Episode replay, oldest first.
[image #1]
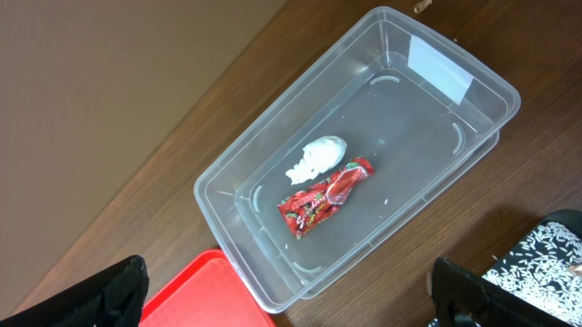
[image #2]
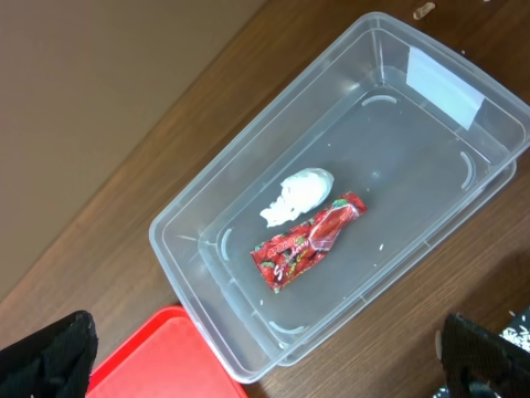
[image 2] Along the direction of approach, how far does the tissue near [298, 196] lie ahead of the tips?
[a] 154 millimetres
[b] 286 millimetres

[b]

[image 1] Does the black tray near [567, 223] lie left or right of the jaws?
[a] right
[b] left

[a]

